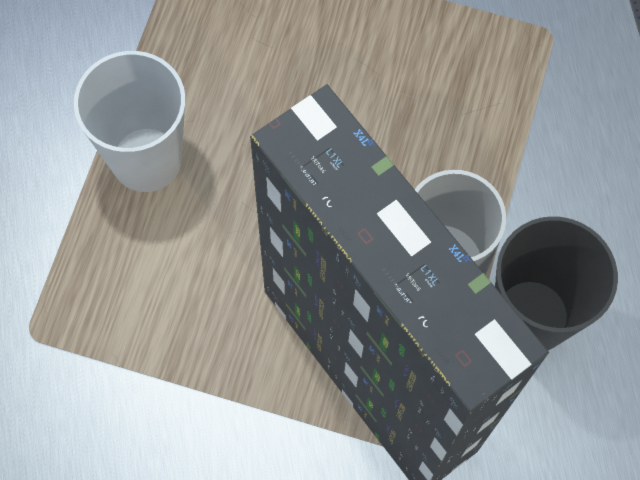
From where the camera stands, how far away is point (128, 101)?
3.304ft

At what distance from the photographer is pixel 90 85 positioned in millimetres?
956

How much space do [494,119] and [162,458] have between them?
379mm

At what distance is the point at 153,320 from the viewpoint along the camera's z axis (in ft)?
3.278

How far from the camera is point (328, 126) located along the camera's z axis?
727 mm

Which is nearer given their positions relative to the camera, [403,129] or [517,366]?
[517,366]

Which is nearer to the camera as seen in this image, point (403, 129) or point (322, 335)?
point (322, 335)

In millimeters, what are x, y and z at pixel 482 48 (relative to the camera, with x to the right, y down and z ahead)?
(135, -159, 1080)

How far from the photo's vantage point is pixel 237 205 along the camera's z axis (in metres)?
1.031

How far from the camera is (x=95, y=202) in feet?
3.381

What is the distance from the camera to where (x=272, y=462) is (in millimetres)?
966

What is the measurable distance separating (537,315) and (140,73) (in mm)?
354

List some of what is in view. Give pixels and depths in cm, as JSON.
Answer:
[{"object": "cup", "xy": [556, 277], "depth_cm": 99.0}]

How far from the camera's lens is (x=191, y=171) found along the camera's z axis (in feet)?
3.413

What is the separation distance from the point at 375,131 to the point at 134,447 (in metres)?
0.316

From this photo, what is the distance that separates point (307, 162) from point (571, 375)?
36.6 centimetres

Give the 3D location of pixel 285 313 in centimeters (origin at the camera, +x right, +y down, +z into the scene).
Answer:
(-2.6, 5.6, 98.3)
